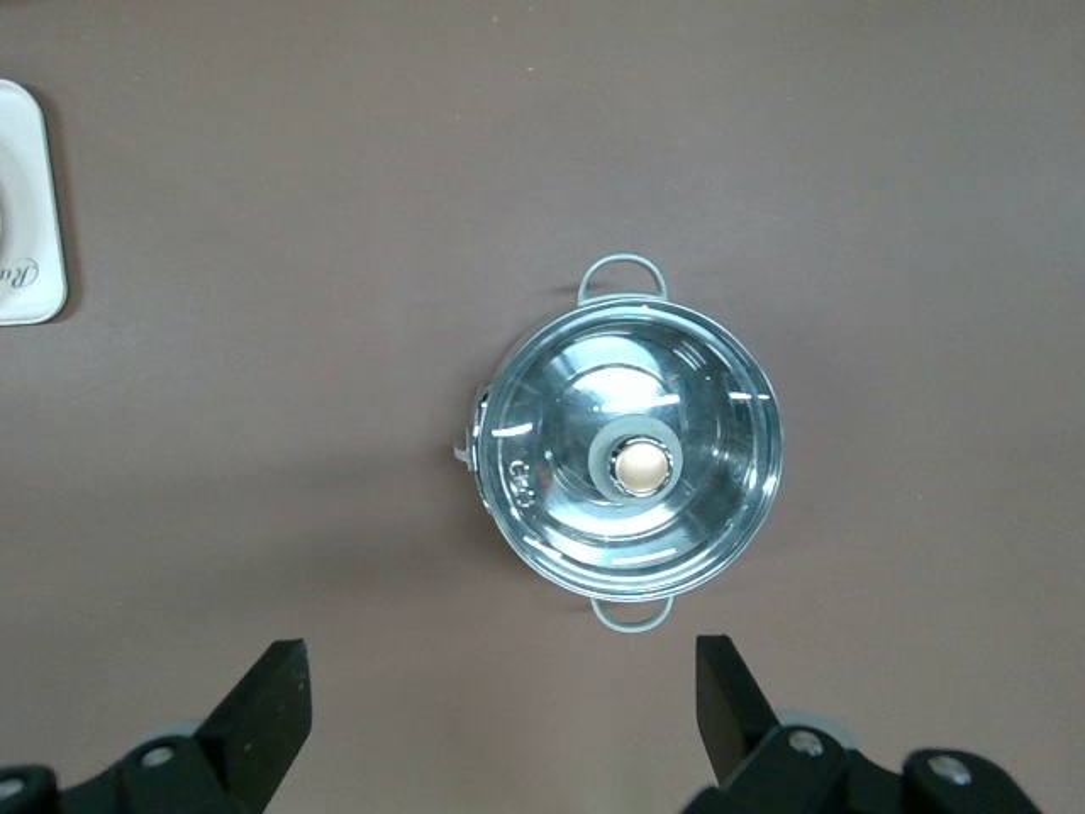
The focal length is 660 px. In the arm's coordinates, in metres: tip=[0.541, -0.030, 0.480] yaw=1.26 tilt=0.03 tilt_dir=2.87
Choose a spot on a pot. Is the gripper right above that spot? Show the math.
Pot: at (623, 453)
Where the gripper would land: (530, 437)
Error right in the image ≈ 0.069 m
Error up in the image ≈ 0.001 m
Image right, in the arm's axes = (cos(yaw), sin(yaw)) = (cos(1.26), sin(1.26)) = (0.306, 0.952)
Image up, in the arm's axes = (-sin(yaw), cos(yaw)) = (-0.952, 0.306)
Move = error right × image right + error up × image up = 0.069 × (0.306, 0.952) + 0.001 × (-0.952, 0.306) = (0.020, 0.066) m
Target = tip + move = (0.541, -0.030) + (0.020, 0.066) = (0.561, 0.036) m
Length of the move = √(0.020² + 0.066²) = 0.069 m
Lined up (within 0.02 m)? 0.069 ≥ 0.02, so no
